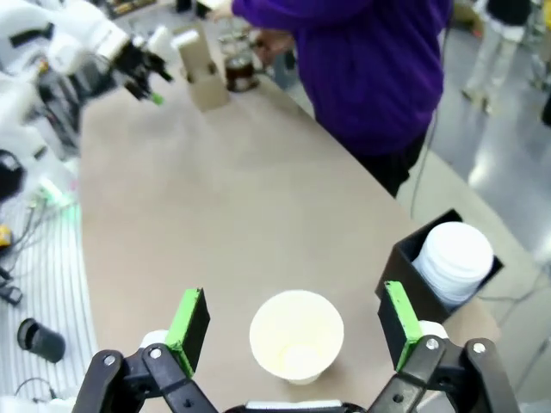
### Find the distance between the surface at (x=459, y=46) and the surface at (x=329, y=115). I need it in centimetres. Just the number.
366.5

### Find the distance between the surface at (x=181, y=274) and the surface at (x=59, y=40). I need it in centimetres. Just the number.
59.3

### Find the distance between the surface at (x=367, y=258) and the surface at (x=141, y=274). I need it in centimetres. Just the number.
39.5

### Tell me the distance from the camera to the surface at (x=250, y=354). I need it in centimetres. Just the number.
42.3

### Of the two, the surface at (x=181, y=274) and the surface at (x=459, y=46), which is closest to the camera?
surface at (x=181, y=274)

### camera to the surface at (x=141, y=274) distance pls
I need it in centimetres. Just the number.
52.3

